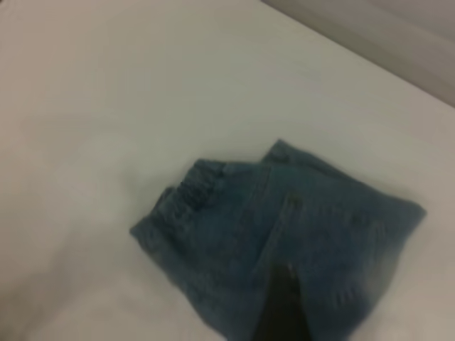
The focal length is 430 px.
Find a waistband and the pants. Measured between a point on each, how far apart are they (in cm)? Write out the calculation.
Waistband: pixel (193, 187), depth ≈ 55.0 cm
Pants: pixel (306, 241), depth ≈ 51.2 cm
Difference across the image ≈ 15.0 cm
Depth difference = 55.0 - 51.2 = 3.8 cm
Distance = √(difference across the image² + depth difference²) = √(15.0² + 3.8²) = 15.5 cm
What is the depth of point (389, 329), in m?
0.50
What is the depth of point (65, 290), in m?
0.56
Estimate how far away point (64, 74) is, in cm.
66.0
